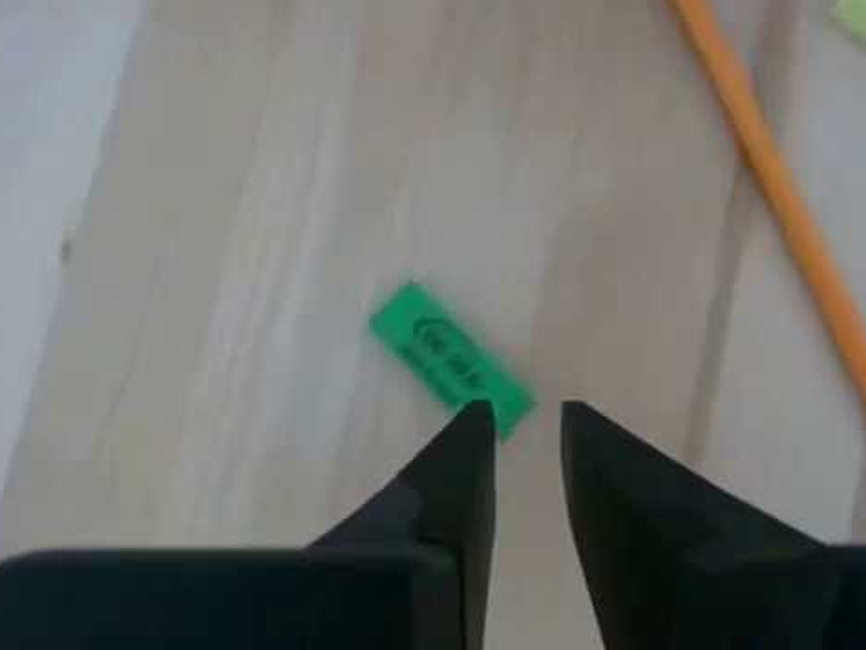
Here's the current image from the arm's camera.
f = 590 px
Prompt: Align with the green eraser near (x=448, y=358): left or right?
[A] left [B] right
Response: A

Prompt: From the fingertips, how far forward (along the gripper axis) is the green eraser near (x=448, y=358)?
[A] 3.3 in [B] 1.9 in
Response: B

